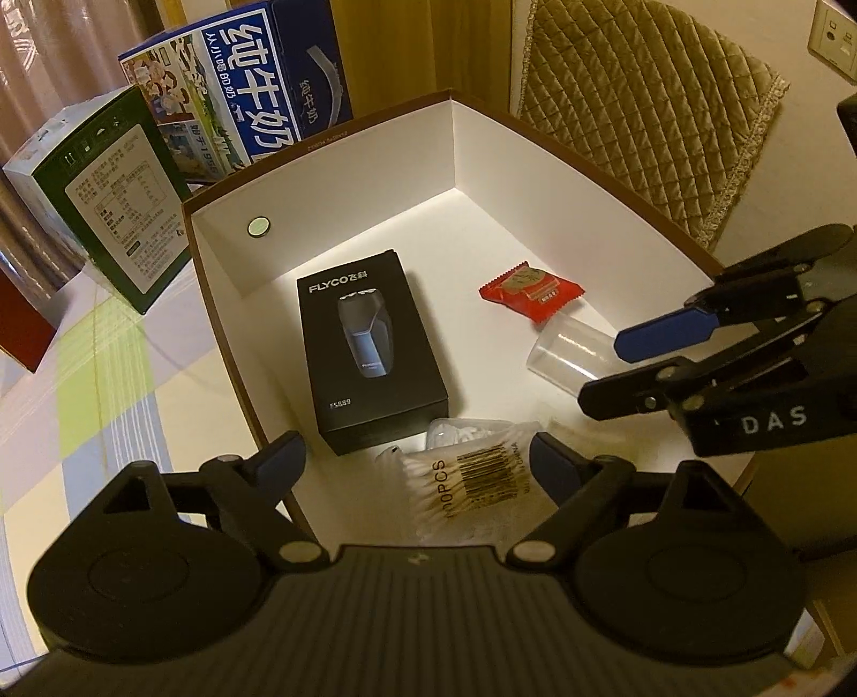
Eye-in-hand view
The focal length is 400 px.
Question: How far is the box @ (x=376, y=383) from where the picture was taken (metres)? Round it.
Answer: Depth: 0.24 metres.

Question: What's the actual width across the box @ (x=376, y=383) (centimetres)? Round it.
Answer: Around 8 centimetres, I'd say.

